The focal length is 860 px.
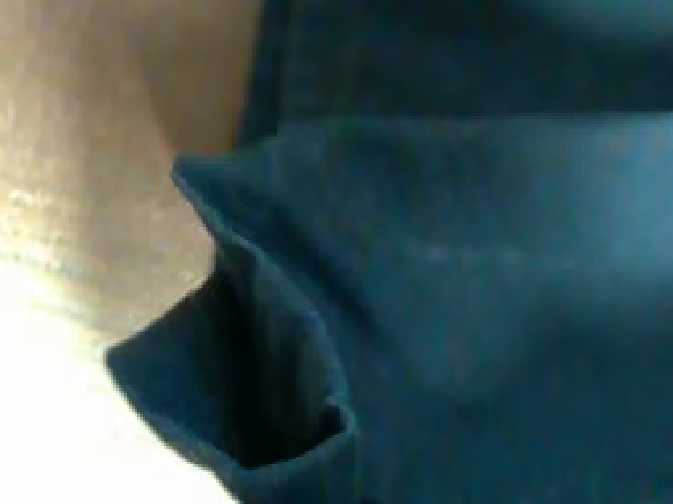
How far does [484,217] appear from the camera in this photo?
199 millimetres

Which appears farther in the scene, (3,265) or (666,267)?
(666,267)

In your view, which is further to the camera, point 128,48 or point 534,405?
point 534,405

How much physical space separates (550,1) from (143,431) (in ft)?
0.441

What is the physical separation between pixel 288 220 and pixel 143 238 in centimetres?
3.2

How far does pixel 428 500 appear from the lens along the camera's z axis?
199 millimetres

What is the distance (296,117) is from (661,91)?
86 mm

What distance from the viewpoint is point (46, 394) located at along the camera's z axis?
18.4 cm

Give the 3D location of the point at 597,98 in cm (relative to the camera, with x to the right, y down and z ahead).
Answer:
(6.1, -3.6, 20.0)

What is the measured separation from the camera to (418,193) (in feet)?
0.642

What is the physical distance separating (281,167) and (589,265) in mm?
76

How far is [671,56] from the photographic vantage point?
0.660ft

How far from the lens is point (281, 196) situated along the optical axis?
0.188m

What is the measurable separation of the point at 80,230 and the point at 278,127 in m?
0.048

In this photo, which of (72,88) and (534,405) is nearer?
(72,88)

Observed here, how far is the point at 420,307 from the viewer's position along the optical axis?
197mm

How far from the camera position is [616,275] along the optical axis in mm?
203

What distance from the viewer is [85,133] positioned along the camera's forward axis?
7.16 inches

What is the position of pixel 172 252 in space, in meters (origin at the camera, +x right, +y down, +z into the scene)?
(-0.036, 0.000, 0.188)

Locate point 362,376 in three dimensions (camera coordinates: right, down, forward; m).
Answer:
(0.006, 0.028, 0.194)

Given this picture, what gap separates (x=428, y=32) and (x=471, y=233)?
47 millimetres
